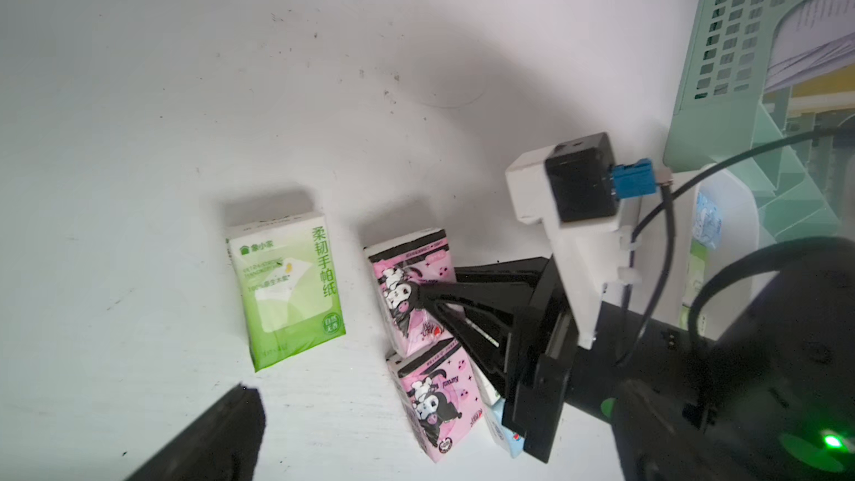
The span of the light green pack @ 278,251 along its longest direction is 7.3 cm.
